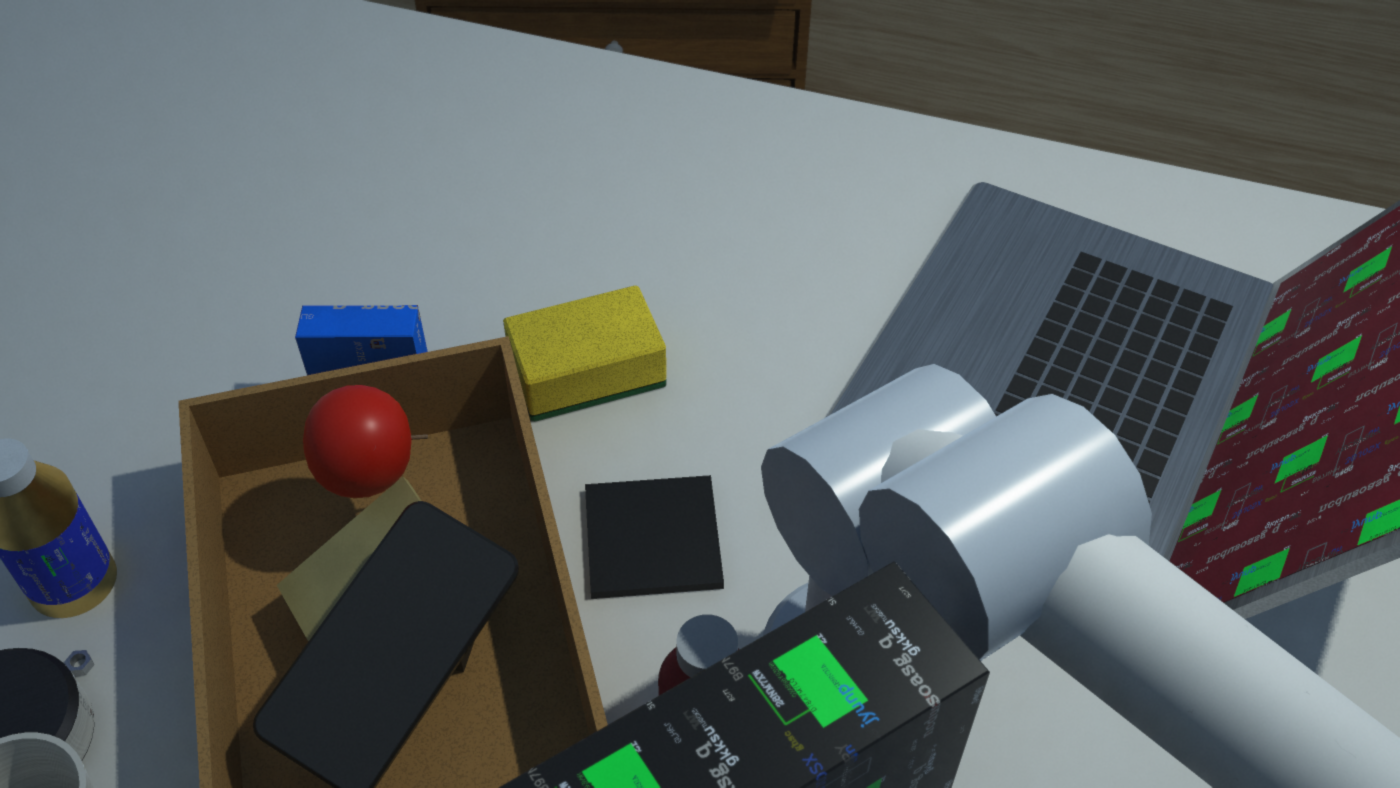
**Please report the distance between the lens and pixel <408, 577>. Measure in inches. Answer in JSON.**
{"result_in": 30}

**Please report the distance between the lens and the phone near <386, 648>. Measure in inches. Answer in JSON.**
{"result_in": 29}

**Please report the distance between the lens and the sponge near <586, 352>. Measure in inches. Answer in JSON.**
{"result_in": 36}

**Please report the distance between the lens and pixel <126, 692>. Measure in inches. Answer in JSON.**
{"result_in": 32}

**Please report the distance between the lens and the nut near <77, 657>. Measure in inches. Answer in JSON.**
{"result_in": 32}

